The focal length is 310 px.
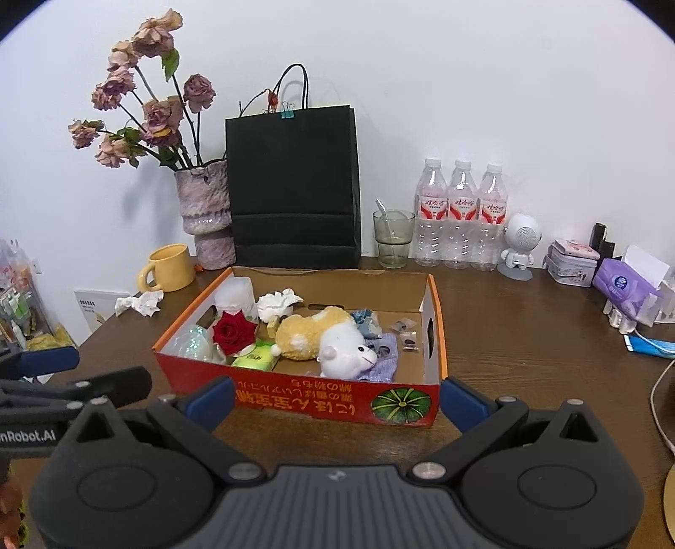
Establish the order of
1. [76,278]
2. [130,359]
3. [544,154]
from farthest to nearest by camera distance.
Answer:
1. [76,278]
2. [544,154]
3. [130,359]

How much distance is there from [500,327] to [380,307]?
0.20 m

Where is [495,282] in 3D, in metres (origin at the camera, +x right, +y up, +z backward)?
(0.313, 0.043, -0.586)

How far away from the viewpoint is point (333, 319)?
0.38m

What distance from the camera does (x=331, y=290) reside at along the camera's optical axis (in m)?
0.50

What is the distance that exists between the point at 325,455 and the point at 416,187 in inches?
20.52

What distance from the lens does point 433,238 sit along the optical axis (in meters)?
0.62

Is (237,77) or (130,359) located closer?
(130,359)

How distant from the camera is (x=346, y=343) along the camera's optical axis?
1.122 ft

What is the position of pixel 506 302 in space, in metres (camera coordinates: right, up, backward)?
(0.301, 0.002, -0.518)

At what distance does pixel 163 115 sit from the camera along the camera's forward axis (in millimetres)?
409

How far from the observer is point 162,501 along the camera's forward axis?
0.04 meters

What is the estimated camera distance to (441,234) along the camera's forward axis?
60.7 centimetres

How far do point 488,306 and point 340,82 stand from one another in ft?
1.73

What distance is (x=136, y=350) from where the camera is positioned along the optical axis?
43.7 cm

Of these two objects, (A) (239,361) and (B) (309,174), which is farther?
(B) (309,174)

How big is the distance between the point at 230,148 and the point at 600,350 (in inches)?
29.95

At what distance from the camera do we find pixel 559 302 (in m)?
0.51

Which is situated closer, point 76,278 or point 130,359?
point 130,359

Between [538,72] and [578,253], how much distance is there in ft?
1.32

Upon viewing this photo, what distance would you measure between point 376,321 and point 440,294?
0.17 metres

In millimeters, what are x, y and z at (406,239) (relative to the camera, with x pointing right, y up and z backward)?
(130, 129, -614)

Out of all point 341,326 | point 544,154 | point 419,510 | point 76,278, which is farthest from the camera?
point 76,278
